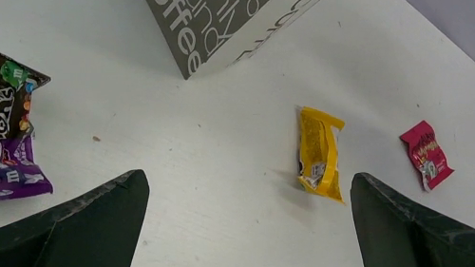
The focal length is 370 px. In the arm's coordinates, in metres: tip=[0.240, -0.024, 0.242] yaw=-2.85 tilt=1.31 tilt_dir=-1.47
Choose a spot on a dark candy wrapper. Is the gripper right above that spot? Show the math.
Dark candy wrapper: pixel (3, 171)
Where the gripper would land: (105, 232)
Gap right in the picture ≈ -0.085 m
Gap up in the picture ≈ 0.035 m
Picture right, in the arm's axes = (cos(yaw), sin(yaw)) = (cos(-2.85), sin(-2.85)) = (-0.958, -0.287)
Picture up, in the arm's axes = (-sin(yaw), cos(yaw)) = (0.287, -0.958)
Move = gap right · picture right + gap up · picture up = -0.085 · (-0.958, -0.287) + 0.035 · (0.287, -0.958) = (0.091, -0.009) m
Goal = tip + move = (0.240, -0.024) + (0.091, -0.009) = (0.331, -0.033) m
Distance to move = √(0.091² + (-0.009)²) = 0.091 m
Lined up (within 0.02 m)? 0.091 ≥ 0.02, so no
